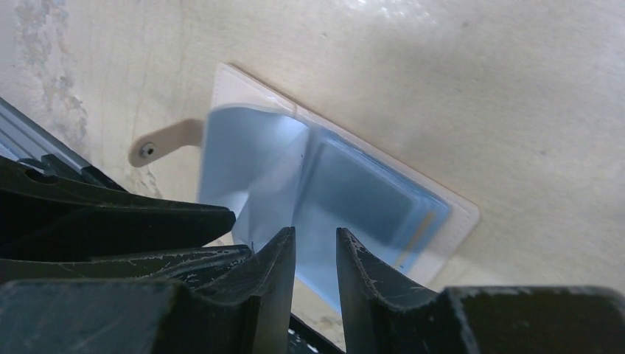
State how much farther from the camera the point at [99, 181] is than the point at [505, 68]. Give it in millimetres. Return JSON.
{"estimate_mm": 209}
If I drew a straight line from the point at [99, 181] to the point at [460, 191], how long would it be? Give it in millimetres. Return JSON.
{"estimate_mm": 342}
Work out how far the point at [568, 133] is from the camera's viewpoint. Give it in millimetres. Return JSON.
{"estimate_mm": 113}
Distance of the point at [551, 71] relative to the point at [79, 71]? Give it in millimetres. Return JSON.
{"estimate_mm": 342}
